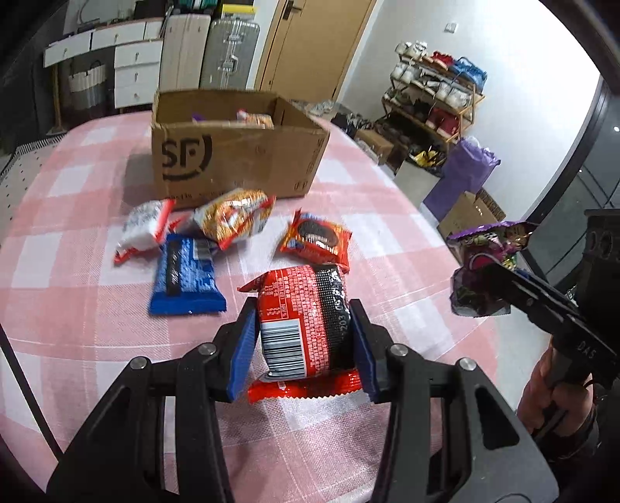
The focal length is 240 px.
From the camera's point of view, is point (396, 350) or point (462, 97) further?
point (462, 97)

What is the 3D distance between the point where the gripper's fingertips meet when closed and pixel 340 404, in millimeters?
151

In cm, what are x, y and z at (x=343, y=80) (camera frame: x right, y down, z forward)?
(55.8, -228.2, 272.3)

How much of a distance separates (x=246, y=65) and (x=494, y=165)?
2197mm

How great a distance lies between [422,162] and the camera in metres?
1.430

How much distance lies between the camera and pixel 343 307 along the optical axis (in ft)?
0.367

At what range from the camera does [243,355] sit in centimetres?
8.6

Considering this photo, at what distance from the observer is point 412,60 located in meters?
1.569

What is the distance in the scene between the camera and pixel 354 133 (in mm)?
2237

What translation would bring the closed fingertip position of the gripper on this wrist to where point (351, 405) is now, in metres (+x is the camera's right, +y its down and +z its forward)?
(0.049, 0.132, 0.070)

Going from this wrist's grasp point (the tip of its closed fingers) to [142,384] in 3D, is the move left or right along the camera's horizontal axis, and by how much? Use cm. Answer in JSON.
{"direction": "left", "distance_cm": 5.6}

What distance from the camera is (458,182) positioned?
1.497 metres

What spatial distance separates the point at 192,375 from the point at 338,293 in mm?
77

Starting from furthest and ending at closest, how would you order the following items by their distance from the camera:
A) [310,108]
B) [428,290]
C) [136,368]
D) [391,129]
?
[310,108], [391,129], [428,290], [136,368]

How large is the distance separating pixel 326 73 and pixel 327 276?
10.940 feet

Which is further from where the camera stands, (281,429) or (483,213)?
(483,213)

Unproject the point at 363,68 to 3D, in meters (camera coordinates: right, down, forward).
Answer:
(0.786, -2.319, 2.456)

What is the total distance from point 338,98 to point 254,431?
143.21 inches

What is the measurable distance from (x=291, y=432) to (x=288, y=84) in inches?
128.06

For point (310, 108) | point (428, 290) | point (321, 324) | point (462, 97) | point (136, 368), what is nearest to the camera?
point (136, 368)

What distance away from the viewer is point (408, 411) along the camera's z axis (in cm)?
5.1

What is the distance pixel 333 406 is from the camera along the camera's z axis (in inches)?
7.76

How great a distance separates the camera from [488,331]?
1.015ft

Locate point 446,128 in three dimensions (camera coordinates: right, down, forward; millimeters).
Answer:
(1157, -933, 1512)

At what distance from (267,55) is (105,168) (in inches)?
108.31

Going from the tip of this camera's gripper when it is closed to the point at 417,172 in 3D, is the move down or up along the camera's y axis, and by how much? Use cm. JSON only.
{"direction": "up", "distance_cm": 51.4}

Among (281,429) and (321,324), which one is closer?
(321,324)
